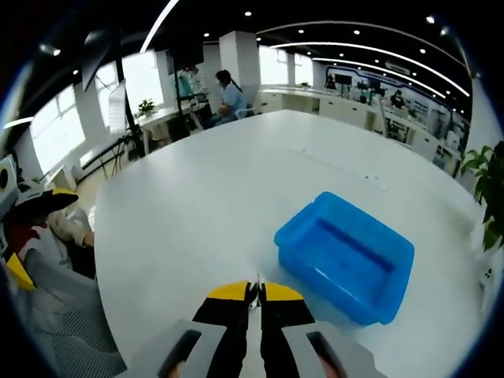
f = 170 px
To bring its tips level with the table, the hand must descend 3 inches.
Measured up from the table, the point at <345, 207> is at 2 inches.
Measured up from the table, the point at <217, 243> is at 0 inches.
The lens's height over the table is 8 inches.
